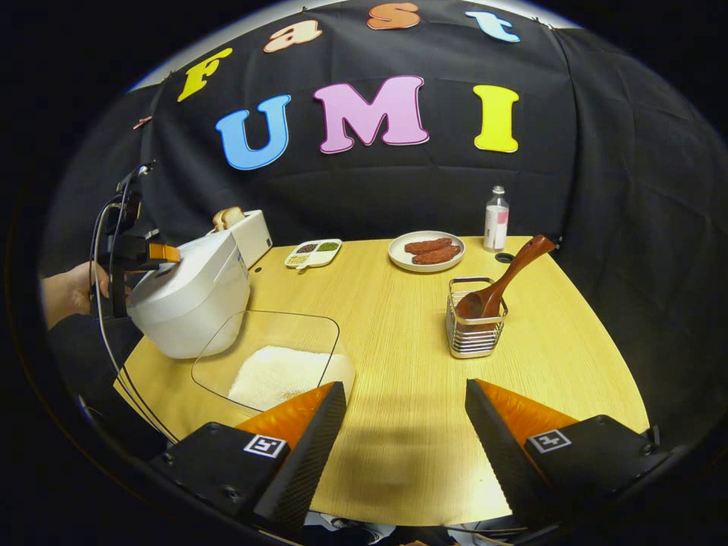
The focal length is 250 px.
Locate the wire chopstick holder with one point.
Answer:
(476, 334)

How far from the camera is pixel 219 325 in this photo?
1.301 ft

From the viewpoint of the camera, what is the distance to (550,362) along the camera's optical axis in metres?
0.268

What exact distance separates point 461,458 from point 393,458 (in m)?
0.082

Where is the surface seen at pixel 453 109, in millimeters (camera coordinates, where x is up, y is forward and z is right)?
(607, 577, 256)

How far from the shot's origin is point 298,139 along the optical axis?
69.9 centimetres

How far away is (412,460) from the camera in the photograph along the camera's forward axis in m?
0.202

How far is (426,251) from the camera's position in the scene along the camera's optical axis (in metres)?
0.638

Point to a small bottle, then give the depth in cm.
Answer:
(496, 220), 54.3 cm

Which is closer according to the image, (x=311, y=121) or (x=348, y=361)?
(x=348, y=361)

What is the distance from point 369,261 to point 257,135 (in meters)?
0.671

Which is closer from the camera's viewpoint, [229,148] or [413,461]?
[413,461]

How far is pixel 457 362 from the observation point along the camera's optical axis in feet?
1.066

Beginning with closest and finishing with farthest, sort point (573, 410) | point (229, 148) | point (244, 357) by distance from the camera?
point (573, 410), point (244, 357), point (229, 148)

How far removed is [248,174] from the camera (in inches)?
30.69

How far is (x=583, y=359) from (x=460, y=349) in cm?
21.9

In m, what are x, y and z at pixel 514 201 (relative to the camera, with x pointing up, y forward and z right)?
(0.306, 0.732, 0.536)

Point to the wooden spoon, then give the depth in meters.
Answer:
(512, 273), 0.273 meters

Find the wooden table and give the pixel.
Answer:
(401,441)

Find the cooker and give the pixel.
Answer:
[192,296]

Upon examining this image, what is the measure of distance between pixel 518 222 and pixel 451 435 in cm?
86.7

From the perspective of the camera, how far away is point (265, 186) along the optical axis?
80.8cm
